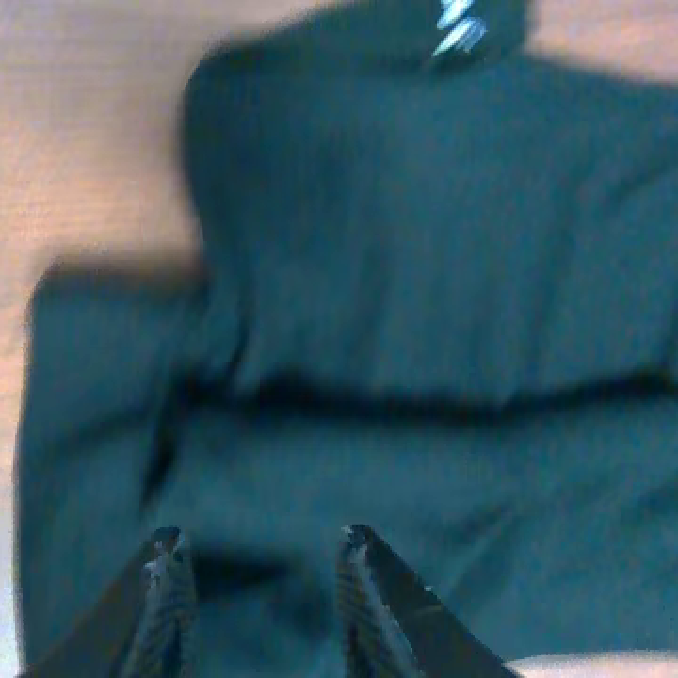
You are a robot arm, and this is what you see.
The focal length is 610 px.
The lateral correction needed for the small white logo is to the right.
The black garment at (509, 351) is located 25.7 cm from the end effector's fingertips.
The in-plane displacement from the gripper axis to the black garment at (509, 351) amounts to 12.7 cm right and 7.3 cm down.
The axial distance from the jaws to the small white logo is 28.7 cm.
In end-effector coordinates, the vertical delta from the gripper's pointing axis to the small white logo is 7.3 cm up.
